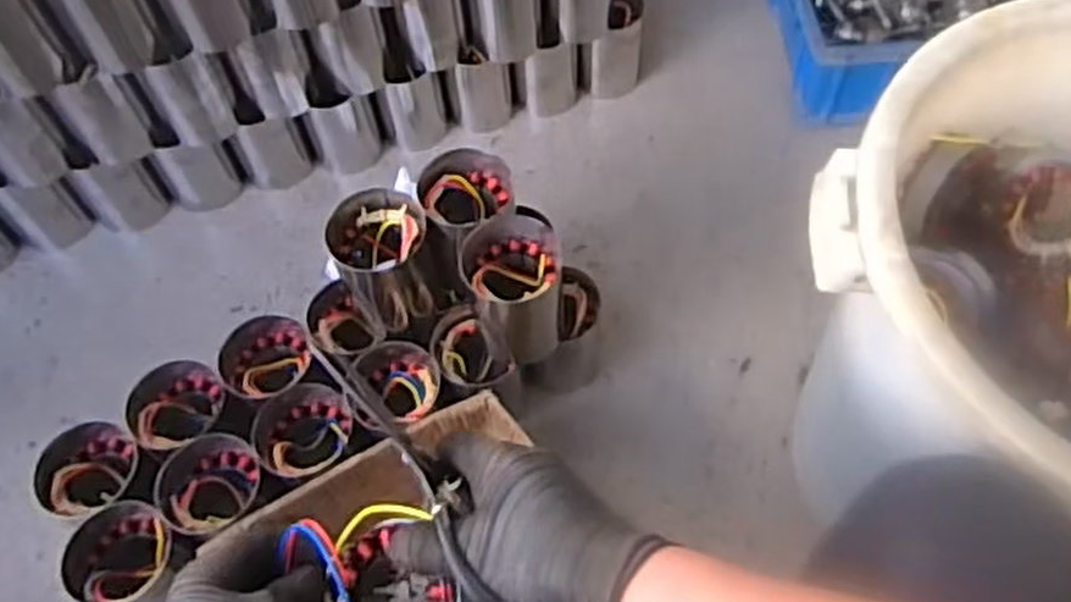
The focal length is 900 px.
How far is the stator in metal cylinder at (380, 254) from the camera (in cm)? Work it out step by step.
Endpoints: (388, 189), (388, 337)
Physical size ~ 14.6 cm
Size in the image = 337 - 189 = 148 px
Distance from the camera = focal length * physical size / size in the image = 900 * 14.6 / 148 = 88.8 cm
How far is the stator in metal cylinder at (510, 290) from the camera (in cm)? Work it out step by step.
Endpoints: (492, 217), (548, 360)
Physical size ~ 15.1 cm
Size in the image = sqrt((548 - 492)**2 + (360 - 217)**2) = 154 px
Distance from the camera = focal length * physical size / size in the image = 900 * 15.1 / 154 = 88.2 cm
